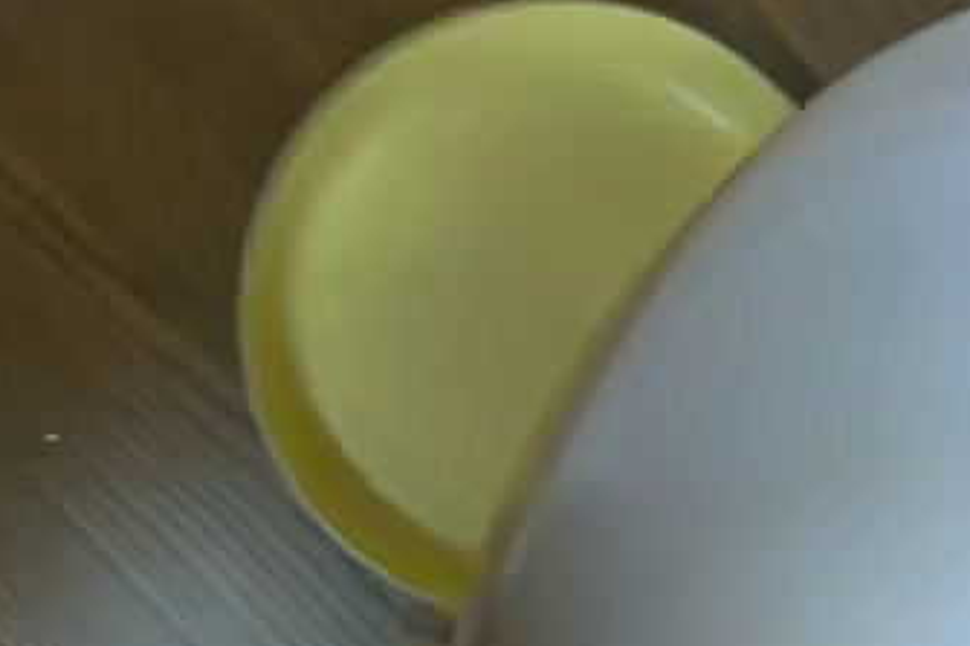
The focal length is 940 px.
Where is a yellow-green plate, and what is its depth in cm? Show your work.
Pixel: (496, 172)
Edges: (296, 491), (619, 7)
Span in the image = √((619 - 296)² + (491 - 7)²) = 582 px
Physical span ≈ 17.2 cm
Distance = focal length · physical span / span in the image = 940 · 17.2 / 582 = 27.8 cm
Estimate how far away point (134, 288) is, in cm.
32.1
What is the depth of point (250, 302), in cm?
28.8
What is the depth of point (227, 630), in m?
0.34
